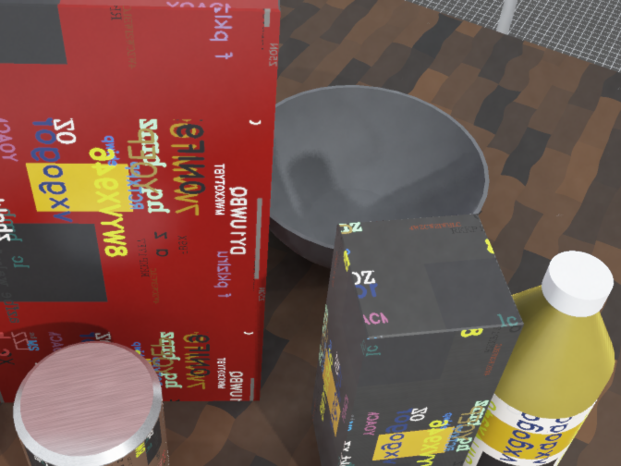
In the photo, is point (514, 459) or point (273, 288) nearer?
point (514, 459)

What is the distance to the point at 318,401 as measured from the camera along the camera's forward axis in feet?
1.69

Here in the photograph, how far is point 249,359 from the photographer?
1.688 feet

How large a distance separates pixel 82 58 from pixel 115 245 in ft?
0.38

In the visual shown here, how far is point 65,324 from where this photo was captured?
47.8 cm

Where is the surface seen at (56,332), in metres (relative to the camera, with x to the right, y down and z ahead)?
(-0.148, 0.058, 0.483)

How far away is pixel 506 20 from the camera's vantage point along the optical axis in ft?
6.38

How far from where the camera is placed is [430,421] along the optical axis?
436 millimetres

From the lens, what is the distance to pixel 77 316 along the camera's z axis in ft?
1.55

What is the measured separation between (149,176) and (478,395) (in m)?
0.20

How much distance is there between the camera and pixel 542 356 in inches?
16.31

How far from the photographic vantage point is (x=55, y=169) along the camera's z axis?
39.0 centimetres

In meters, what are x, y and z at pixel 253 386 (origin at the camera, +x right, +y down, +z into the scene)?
(-0.037, 0.098, 0.537)

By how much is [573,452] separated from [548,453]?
0.305ft

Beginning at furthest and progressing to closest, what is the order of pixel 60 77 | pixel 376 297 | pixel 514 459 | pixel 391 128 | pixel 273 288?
1. pixel 391 128
2. pixel 273 288
3. pixel 514 459
4. pixel 376 297
5. pixel 60 77

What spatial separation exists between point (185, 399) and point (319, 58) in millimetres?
398
